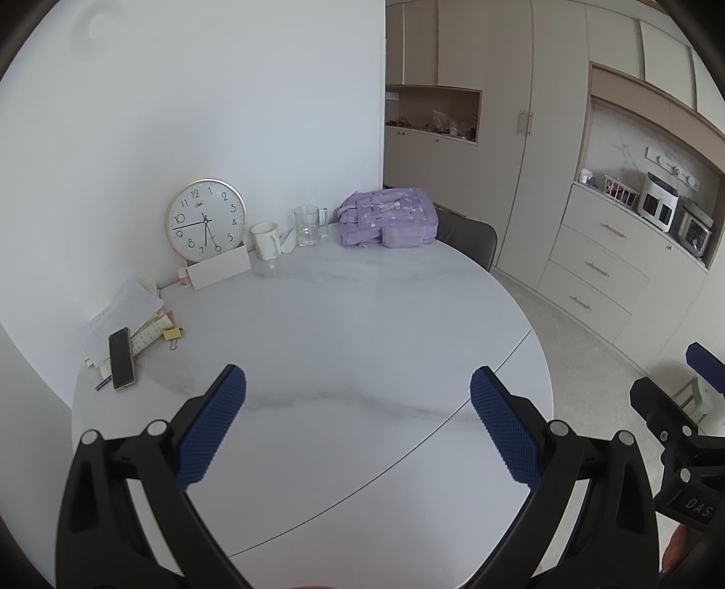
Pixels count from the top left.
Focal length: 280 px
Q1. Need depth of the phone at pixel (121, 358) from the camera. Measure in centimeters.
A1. Close to 48.1 cm.

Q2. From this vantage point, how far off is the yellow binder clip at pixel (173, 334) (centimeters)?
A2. It's roughly 57.8 cm from the lens.

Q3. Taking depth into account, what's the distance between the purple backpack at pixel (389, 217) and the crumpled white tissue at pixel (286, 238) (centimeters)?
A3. My estimate is 34.4 cm.

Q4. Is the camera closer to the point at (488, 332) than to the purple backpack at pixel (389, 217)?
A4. yes

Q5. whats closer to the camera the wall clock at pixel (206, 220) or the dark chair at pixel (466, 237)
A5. The wall clock is closest.

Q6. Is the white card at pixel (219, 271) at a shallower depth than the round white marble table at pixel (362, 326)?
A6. no

